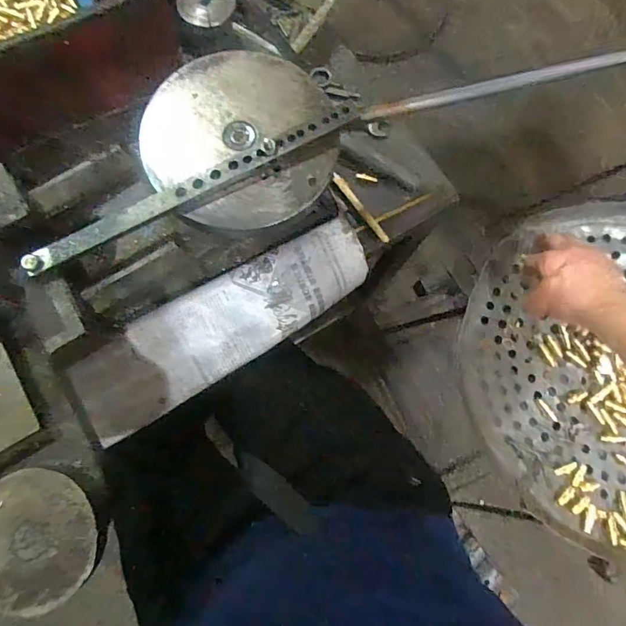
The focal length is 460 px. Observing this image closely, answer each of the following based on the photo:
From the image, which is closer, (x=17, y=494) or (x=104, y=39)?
(x=17, y=494)

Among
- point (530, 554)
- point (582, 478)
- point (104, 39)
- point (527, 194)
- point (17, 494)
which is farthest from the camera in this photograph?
point (527, 194)

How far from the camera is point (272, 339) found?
0.55 m

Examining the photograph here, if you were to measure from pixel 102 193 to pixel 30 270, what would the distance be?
117 mm

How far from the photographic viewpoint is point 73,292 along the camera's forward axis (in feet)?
1.32

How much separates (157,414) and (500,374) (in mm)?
409

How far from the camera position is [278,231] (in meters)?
0.56

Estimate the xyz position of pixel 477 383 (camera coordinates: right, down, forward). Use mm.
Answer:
(188, 80, 547)

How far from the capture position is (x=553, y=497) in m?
0.52

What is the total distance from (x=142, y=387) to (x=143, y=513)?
140 mm

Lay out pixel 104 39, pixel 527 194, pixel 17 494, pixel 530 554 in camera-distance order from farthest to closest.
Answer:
1. pixel 527 194
2. pixel 530 554
3. pixel 104 39
4. pixel 17 494

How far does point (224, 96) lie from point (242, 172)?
94 millimetres

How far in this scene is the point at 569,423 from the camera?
55.6 centimetres

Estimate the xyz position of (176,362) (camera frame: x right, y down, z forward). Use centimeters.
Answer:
(-16.2, 5.8, 52.8)

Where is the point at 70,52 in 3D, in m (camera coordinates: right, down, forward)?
(-0.260, -0.279, 0.461)

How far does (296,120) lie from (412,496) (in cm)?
41.9

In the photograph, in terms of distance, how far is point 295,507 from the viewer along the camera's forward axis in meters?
0.45

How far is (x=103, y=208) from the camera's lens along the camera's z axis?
462mm

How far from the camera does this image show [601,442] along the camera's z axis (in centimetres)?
55.5

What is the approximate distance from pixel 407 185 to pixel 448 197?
0.208 ft

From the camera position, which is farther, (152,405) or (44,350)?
(152,405)

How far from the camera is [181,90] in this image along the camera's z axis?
438 mm

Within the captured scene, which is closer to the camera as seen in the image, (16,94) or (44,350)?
(44,350)
